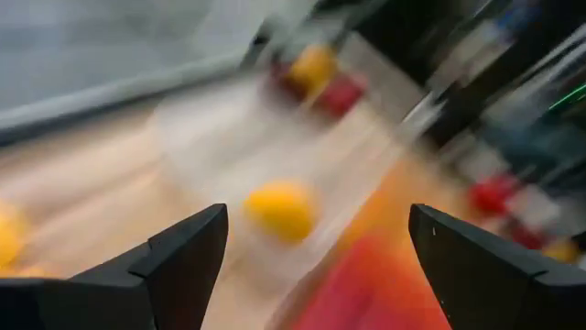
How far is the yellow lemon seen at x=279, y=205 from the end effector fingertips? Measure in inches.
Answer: 9 inches
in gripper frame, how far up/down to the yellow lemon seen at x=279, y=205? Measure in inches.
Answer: down: 4 inches
